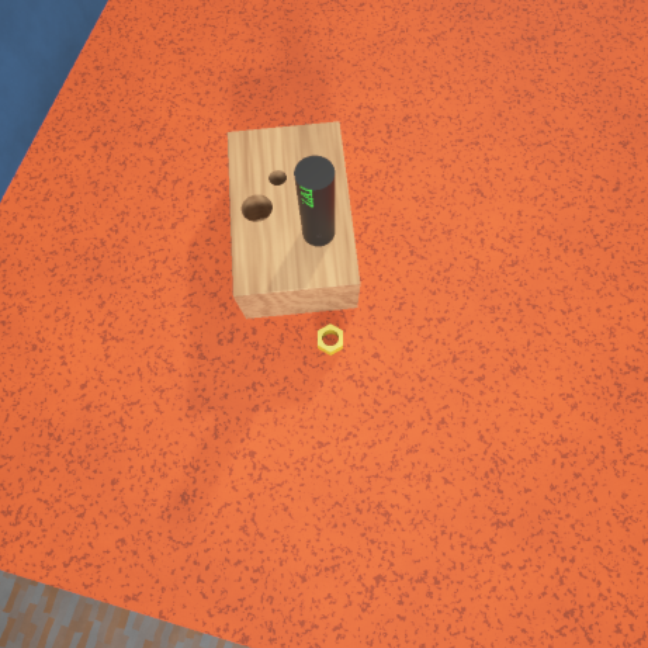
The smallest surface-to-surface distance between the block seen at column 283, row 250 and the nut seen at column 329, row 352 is 0.5 inches.
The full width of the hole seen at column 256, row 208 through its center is 0.8 inches.
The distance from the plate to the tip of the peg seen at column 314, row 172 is 2.1 inches.
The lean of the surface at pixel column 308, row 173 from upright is 90 degrees.
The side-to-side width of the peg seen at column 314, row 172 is 0.8 inches.
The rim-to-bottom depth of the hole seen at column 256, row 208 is 1.0 inches.
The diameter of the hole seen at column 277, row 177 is 0.4 inches.
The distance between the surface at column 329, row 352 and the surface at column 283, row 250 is 2.7 inches.
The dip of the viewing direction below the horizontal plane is 71 degrees.
